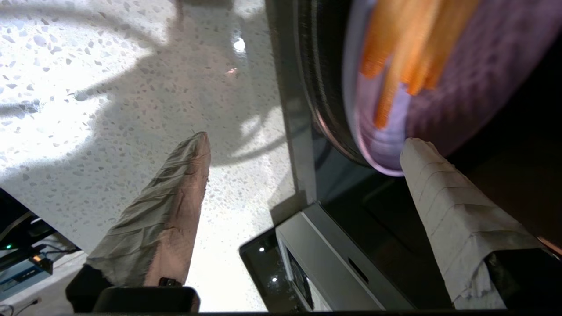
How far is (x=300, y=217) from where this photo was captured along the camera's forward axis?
0.29 metres

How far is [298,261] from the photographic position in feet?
0.85

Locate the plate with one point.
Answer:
(460, 88)

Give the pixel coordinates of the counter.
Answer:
(109, 88)

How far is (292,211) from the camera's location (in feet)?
1.09
